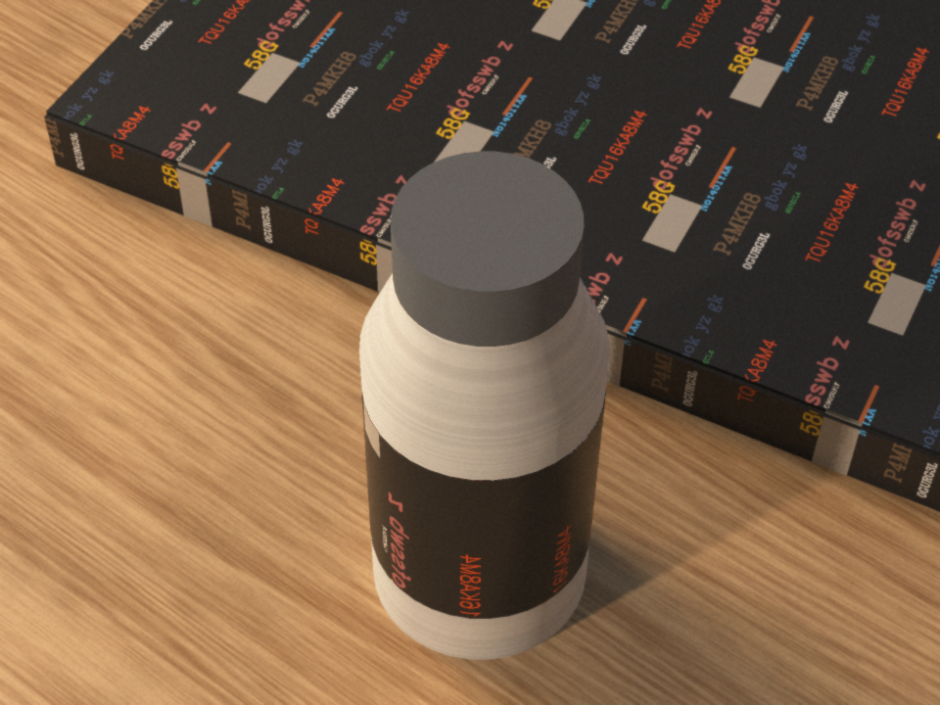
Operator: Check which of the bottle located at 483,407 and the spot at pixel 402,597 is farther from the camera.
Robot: spot at pixel 402,597
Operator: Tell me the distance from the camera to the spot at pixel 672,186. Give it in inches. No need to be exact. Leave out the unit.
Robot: 16
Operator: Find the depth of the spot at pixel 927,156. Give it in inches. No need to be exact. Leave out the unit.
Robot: 16
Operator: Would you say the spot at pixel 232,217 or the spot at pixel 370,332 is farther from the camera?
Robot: spot at pixel 232,217
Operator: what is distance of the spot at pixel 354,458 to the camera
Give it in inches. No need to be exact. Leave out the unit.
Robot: 15
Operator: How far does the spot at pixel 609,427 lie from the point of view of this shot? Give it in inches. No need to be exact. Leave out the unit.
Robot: 15
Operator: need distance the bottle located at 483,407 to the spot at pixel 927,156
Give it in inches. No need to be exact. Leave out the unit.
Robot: 7
